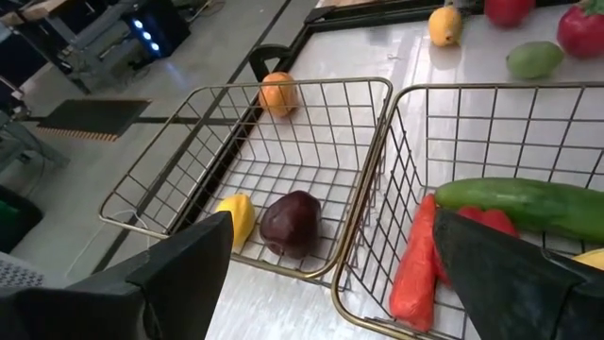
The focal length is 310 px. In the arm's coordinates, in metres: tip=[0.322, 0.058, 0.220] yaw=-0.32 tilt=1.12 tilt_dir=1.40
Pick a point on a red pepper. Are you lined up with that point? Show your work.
Red pepper: pixel (492, 217)
Going straight down, the gripper lands at: (371, 315)
Gap right in the image ≈ 0.111 m
Gap up in the image ≈ 0.092 m
Image right, in the arm's axes = (cos(yaw), sin(yaw)) = (cos(-0.32), sin(-0.32)) = (0.949, -0.315)
Image up, in the arm's axes = (-sin(yaw), cos(yaw)) = (0.315, 0.949)
Move = gap right × image right + gap up × image up = 0.111 × (0.949, -0.315) + 0.092 × (0.315, 0.949) = (0.134, 0.052) m
Goal = tip + move = (0.322, 0.058) + (0.134, 0.052) = (0.456, 0.110) m
Distance to move = √(0.134² + 0.052²) = 0.144 m
Lined up (within 0.02 m)? 0.144 ≥ 0.02, so no
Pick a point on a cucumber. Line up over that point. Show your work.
Cucumber: pixel (557, 208)
Going straight down, the gripper lands at: (371, 315)
Gap right in the image ≈ 0.167 m
Gap up in the image ≈ 0.099 m
Image right, in the arm's axes = (cos(yaw), sin(yaw)) = (cos(-0.32), sin(-0.32)) = (0.949, -0.315)
Image up, in the arm's axes = (-sin(yaw), cos(yaw)) = (0.315, 0.949)
Move = gap right × image right + gap up × image up = 0.167 × (0.949, -0.315) + 0.099 × (0.315, 0.949) = (0.190, 0.041) m
Goal = tip + move = (0.322, 0.058) + (0.190, 0.041) = (0.512, 0.099) m
Distance to move = √(0.190² + 0.041²) = 0.194 m
Lined up already (within 0.02 m)? 0.194 ≥ 0.02, so no
